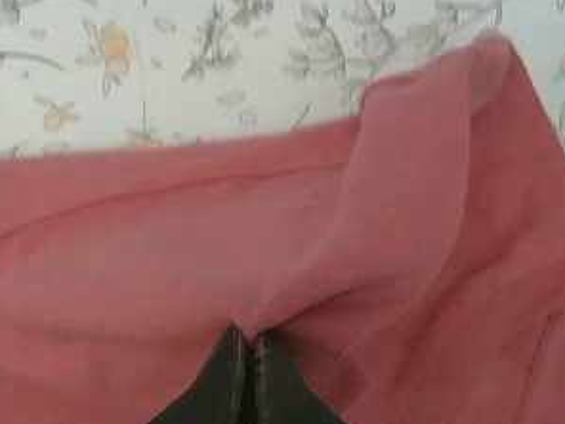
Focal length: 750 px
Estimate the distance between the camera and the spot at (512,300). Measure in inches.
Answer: 11.0 in
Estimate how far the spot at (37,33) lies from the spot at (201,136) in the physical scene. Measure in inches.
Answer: 3.6 in
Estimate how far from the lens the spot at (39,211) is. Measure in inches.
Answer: 11.2 in
